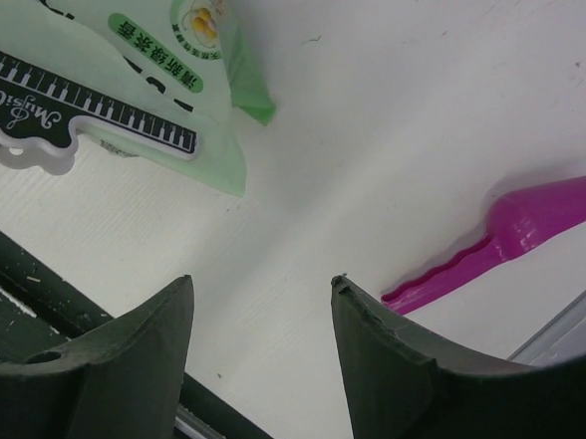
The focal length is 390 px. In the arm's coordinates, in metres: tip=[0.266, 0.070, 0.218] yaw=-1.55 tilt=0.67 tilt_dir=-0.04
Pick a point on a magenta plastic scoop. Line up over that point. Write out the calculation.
Magenta plastic scoop: pixel (524, 218)
Going straight down, the gripper lands at: (251, 208)
Error right in the picture ≈ 0.226 m
Error up in the picture ≈ -0.003 m
Picture right, in the arm's axes = (cos(yaw), sin(yaw)) = (cos(-1.55), sin(-1.55)) = (0.021, -1.000)
Picture up, in the arm's axes = (-sin(yaw), cos(yaw)) = (1.000, 0.021)
Move = error right × picture right + error up × picture up = 0.226 × (0.021, -1.000) + (-0.003) × (1.000, 0.021) = (0.002, -0.226) m
New position = tip + move = (0.266, 0.070) + (0.002, -0.226) = (0.268, -0.156) m
Distance to move = √(0.002² + (-0.226)²) = 0.226 m
Lined up to begin with (within 0.02 m)? 0.226 ≥ 0.02, so no
